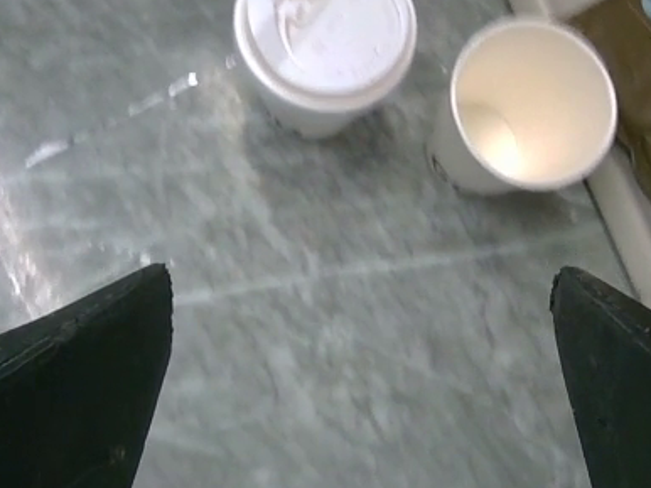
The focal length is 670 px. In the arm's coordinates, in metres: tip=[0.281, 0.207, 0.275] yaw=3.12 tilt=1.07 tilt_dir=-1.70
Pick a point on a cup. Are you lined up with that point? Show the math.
Cup: at (528, 108)
Going straight down, the gripper lands at: (301, 306)
Error right in the picture ≈ 0.134 m
Error up in the picture ≈ 0.119 m
Picture right, in the arm's axes = (cos(yaw), sin(yaw)) = (cos(3.12), sin(3.12)) = (-1.000, 0.022)
Picture up, in the arm's axes = (-sin(yaw), cos(yaw)) = (-0.022, -1.000)
Move = error right × picture right + error up × picture up = 0.134 × (-1.000, 0.022) + 0.119 × (-0.022, -1.000) = (-0.137, -0.116) m
Goal = tip + move = (0.281, 0.207) + (-0.137, -0.116) = (0.144, 0.091) m
Distance to move = √((-0.137)² + (-0.116)²) = 0.180 m
Lined up (within 0.02 m)? 0.180 ≥ 0.02, so no
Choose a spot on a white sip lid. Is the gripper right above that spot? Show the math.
White sip lid: at (326, 24)
Going straight down, the gripper lands at: (301, 306)
Error right in the picture ≈ 0.003 m
Error up in the picture ≈ 0.129 m
Picture right, in the arm's axes = (cos(yaw), sin(yaw)) = (cos(3.12), sin(3.12)) = (-1.000, 0.022)
Picture up, in the arm's axes = (-sin(yaw), cos(yaw)) = (-0.022, -1.000)
Move = error right × picture right + error up × picture up = 0.003 × (-1.000, 0.022) + 0.129 × (-0.022, -1.000) = (-0.006, -0.129) m
Goal = tip + move = (0.281, 0.207) + (-0.006, -0.129) = (0.275, 0.078) m
Distance to move = √((-0.006)² + (-0.129)²) = 0.129 m
Lined up (within 0.02 m)? 0.129 ≥ 0.02, so no
